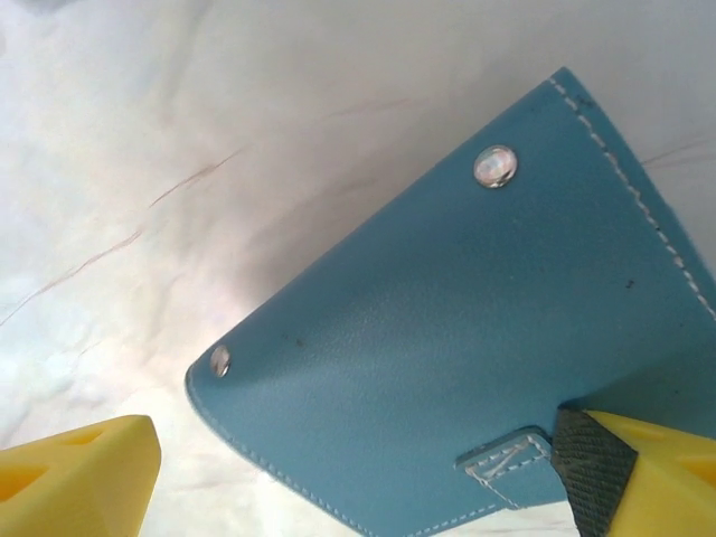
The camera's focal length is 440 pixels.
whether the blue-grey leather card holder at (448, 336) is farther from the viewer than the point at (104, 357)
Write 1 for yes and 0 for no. 0
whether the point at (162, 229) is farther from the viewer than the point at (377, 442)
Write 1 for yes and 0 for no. 1
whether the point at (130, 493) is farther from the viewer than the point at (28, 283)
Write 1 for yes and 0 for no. 0
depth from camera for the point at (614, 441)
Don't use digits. Seventy-four millimetres
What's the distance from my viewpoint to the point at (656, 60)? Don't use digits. Seventy-five millimetres
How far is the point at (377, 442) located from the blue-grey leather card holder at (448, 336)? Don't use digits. Thirty-four millimetres
